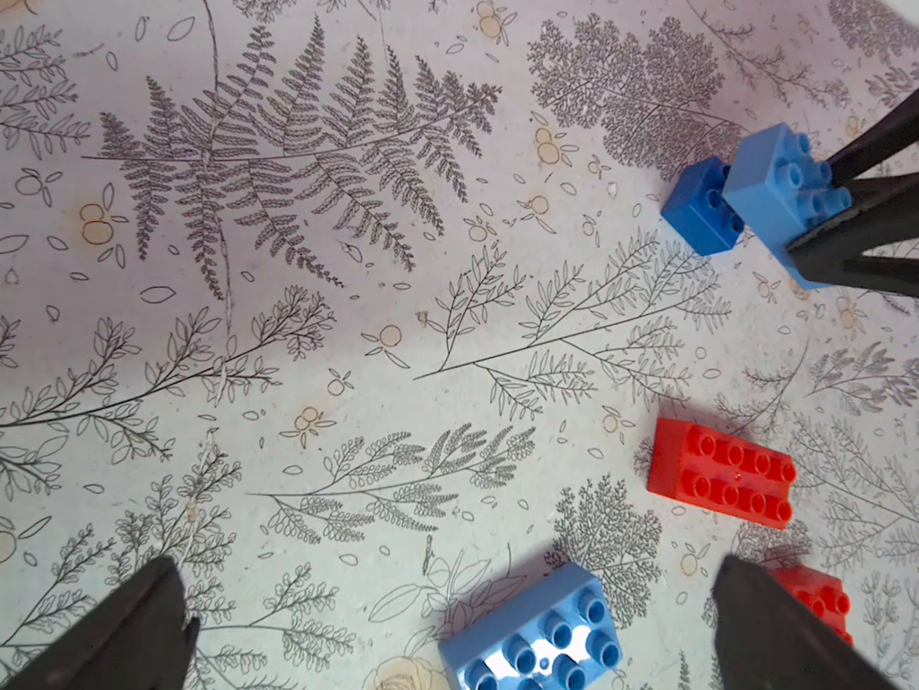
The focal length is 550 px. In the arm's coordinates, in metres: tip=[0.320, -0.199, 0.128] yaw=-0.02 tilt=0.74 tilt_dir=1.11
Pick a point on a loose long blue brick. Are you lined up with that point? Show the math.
Loose long blue brick: pixel (531, 650)
Spot straight below the gripper: (344, 473)
Error right in the picture ~ 0.064 m
Error up in the picture ~ -0.057 m
Picture right, in the arm's axes = (cos(yaw), sin(yaw)) = (cos(-0.02), sin(-0.02)) = (1.000, -0.020)
Picture up, in the arm's axes = (-sin(yaw), cos(yaw)) = (0.020, 1.000)
Move = error right * picture right + error up * picture up = 0.064 * (1.000, -0.020) + (-0.057) * (0.020, 1.000) = (0.063, -0.058) m
Target = tip + move = (0.320, -0.199) + (0.063, -0.058) = (0.383, -0.257) m
Distance to move = sqrt(0.063**2 + (-0.058)**2) = 0.086 m
Lined up (within 0.02 m)? 0.086 >= 0.02, so no
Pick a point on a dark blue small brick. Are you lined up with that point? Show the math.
Dark blue small brick: pixel (701, 206)
Spot straight below the gripper: (344, 473)
Error right in the picture ~ 0.158 m
Error up in the picture ~ 0.104 m
Picture right, in the arm's axes = (cos(yaw), sin(yaw)) = (cos(-0.02), sin(-0.02)) = (1.000, -0.020)
Picture up, in the arm's axes = (-sin(yaw), cos(yaw)) = (0.020, 1.000)
Move = error right * picture right + error up * picture up = 0.158 * (1.000, -0.020) + 0.104 * (0.020, 1.000) = (0.160, 0.101) m
Target = tip + move = (0.320, -0.199) + (0.160, 0.101) = (0.480, -0.098) m
Distance to move = sqrt(0.160**2 + 0.101**2) = 0.189 m
Lined up (within 0.02 m)? 0.189 >= 0.02, so no
